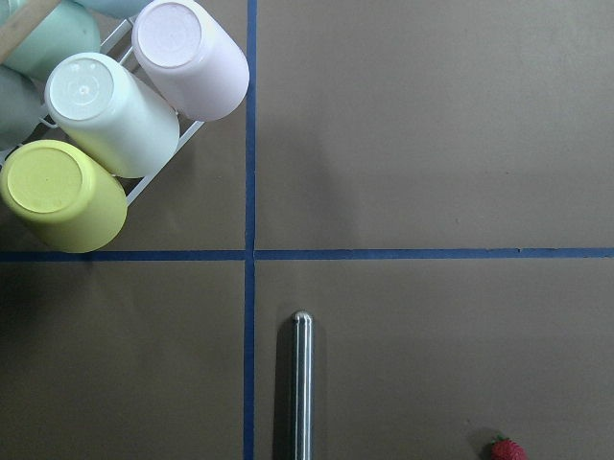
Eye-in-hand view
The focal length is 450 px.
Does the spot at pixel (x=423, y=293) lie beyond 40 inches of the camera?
No.
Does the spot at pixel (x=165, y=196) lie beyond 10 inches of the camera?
Yes.
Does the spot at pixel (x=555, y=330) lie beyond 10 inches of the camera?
Yes.
